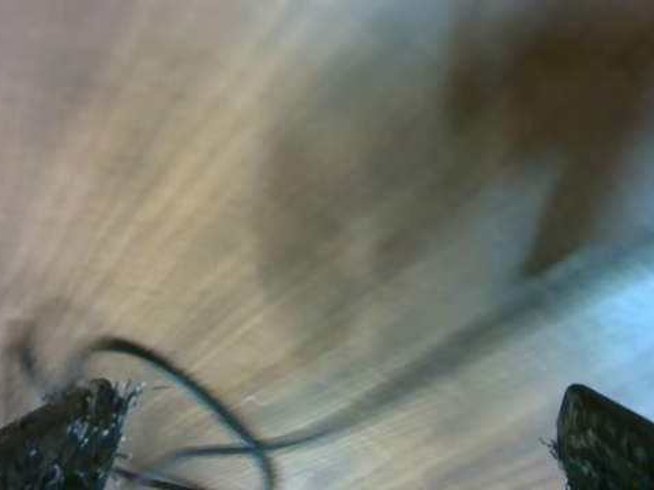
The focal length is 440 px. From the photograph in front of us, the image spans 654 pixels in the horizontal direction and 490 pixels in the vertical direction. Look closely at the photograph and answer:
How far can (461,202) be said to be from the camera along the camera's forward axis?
0.367ft

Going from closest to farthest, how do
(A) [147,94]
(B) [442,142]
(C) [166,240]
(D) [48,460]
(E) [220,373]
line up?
(D) [48,460] < (B) [442,142] < (A) [147,94] < (C) [166,240] < (E) [220,373]

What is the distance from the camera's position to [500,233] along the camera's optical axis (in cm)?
11.2

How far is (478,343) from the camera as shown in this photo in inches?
5.18

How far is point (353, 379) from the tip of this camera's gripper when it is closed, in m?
0.066

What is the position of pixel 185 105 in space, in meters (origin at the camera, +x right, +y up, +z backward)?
(-0.040, 0.040, -0.128)

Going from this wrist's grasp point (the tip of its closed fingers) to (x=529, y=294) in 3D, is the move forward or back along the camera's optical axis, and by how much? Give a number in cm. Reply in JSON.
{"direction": "forward", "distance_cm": 2.3}

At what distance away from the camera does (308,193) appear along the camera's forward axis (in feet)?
0.418

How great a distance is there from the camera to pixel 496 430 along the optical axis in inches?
5.77

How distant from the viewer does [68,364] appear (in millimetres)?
231

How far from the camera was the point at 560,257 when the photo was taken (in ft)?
0.359

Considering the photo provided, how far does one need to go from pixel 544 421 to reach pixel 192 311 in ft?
0.426

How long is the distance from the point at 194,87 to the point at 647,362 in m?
0.145

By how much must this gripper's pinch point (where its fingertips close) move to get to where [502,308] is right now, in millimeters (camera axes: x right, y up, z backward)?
(45, 16, -28)

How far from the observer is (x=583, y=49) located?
86 millimetres

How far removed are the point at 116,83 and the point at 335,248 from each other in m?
0.082

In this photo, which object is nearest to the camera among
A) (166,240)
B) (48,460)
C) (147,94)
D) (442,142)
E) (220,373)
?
(48,460)

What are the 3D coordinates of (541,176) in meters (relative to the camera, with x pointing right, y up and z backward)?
(0.051, 0.016, -0.101)

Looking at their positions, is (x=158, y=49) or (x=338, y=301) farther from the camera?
(x=338, y=301)

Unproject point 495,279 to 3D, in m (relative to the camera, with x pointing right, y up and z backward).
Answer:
(0.046, -0.009, -0.119)

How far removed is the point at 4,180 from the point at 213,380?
0.114 meters

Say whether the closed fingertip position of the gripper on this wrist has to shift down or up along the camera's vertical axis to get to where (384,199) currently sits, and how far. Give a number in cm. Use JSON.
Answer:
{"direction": "up", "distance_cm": 4.7}

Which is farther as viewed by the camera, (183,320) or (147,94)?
(183,320)

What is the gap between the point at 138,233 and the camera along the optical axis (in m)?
0.162

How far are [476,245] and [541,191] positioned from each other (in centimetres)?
2.2

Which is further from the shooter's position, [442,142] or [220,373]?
[220,373]

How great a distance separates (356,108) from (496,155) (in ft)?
0.118
